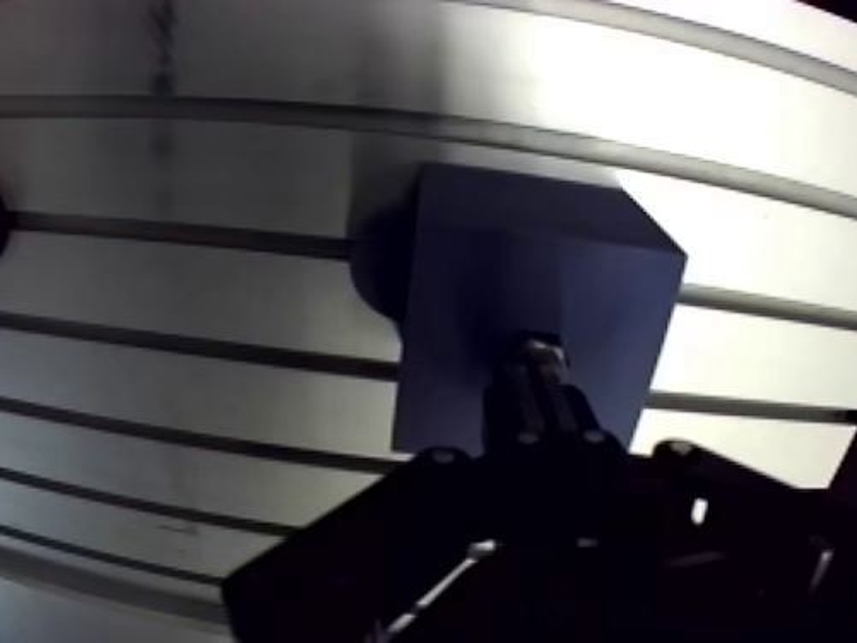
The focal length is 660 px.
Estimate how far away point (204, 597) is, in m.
0.343
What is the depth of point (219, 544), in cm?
32.0
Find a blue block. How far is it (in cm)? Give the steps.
Location: (548, 257)
Edge pixels: (407, 306), (662, 335)
Span in pixels = √((662 - 407)² + (335 - 306)²) = 257 px
Actual span ≈ 7.2 cm
Distance = focal length · actual span / span in pixels = 660 · 7.2 / 257 = 18.5 cm
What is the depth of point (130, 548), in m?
0.326
